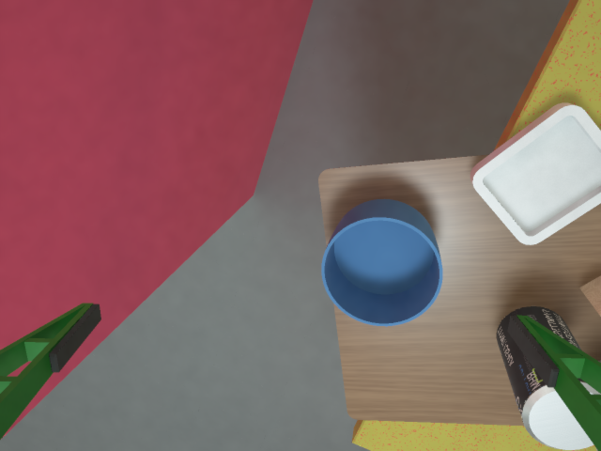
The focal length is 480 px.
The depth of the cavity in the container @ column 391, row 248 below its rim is 2 inches.
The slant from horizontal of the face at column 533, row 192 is 0°.
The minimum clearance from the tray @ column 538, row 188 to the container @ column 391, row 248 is 2 inches.
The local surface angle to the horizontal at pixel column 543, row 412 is 0°.
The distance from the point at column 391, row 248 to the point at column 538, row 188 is 6 inches.
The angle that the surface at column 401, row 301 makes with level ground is 88°.
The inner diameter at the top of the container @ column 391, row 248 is 4 inches.
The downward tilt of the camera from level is 67°.
